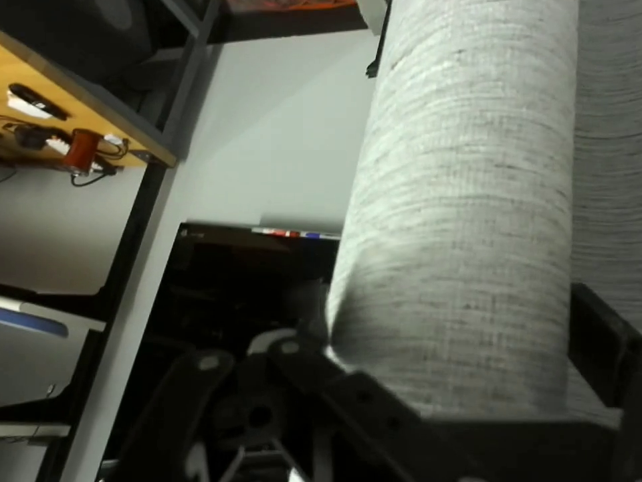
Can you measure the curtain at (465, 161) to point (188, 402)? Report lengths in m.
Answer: around 0.100 meters
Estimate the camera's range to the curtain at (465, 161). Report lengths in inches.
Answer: around 5.7 inches
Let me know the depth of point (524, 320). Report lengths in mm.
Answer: around 128 millimeters
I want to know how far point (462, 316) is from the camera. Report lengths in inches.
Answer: around 5.0 inches
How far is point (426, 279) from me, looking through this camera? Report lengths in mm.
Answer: around 133 millimeters
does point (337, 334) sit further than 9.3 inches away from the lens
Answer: no
